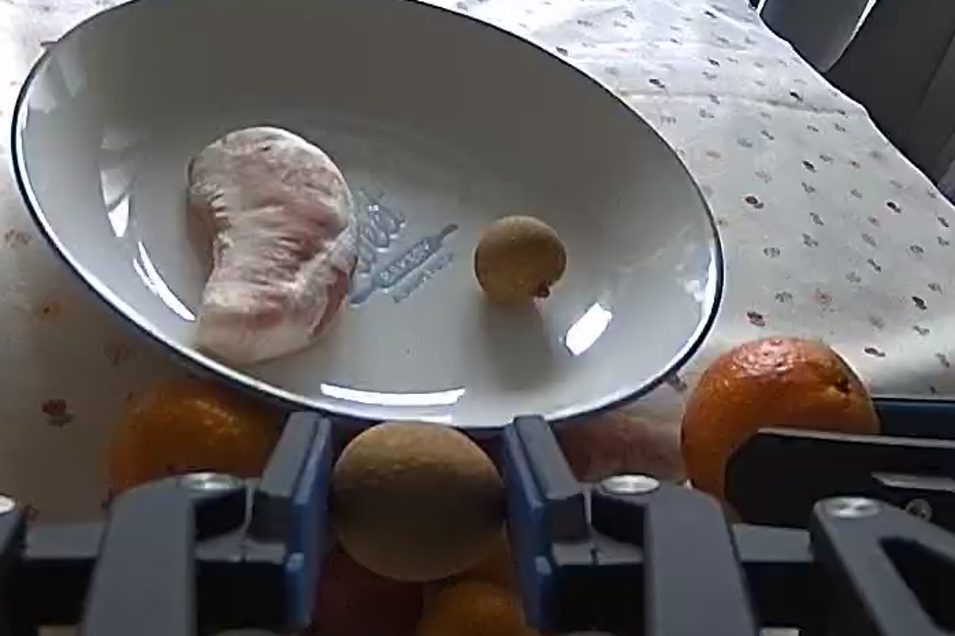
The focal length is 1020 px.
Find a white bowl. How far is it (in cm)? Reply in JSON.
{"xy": [453, 127], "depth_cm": 35.7}
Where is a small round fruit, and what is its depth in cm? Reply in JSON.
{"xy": [416, 497], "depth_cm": 13.3}
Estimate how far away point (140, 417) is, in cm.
20.3
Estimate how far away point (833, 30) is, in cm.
134.0
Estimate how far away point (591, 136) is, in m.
0.348
